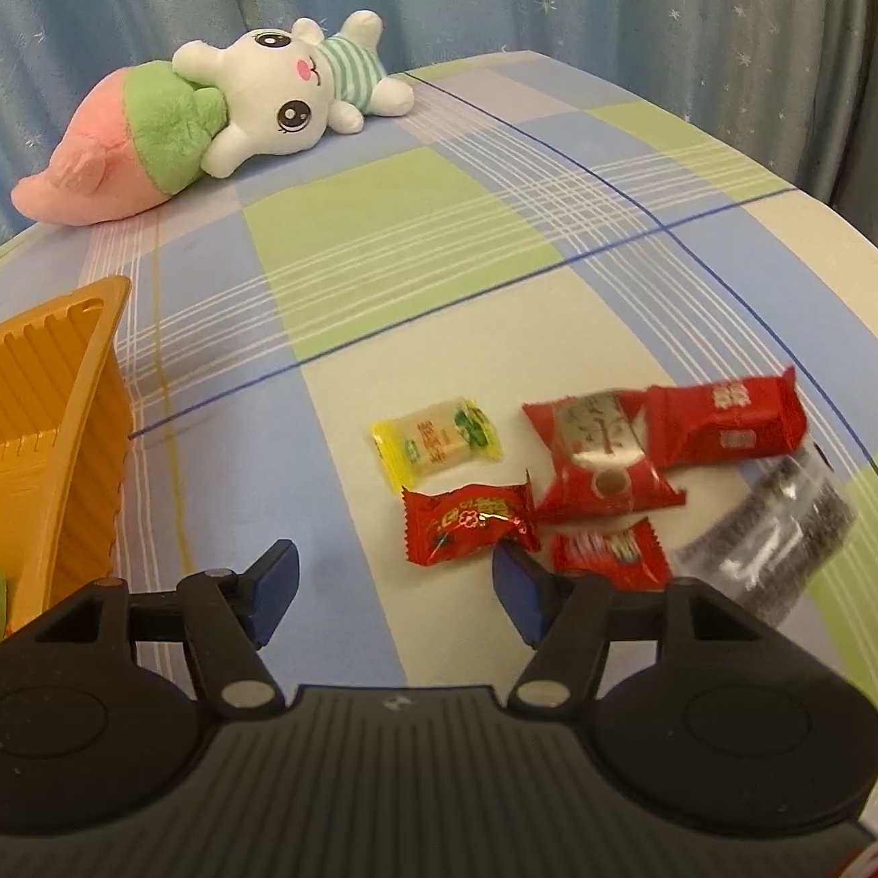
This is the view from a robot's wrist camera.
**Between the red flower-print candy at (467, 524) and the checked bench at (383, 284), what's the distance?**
Estimated: 14.6 cm.

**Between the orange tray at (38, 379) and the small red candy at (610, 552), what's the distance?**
Estimated: 27.5 cm.

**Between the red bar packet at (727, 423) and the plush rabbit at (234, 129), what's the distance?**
Estimated: 38.9 cm.

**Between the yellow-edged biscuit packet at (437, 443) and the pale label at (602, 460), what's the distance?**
Estimated: 6.4 cm.

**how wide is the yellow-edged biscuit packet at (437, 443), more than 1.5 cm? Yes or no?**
Yes.

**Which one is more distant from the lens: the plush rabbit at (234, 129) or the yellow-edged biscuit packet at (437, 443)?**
That's the plush rabbit.

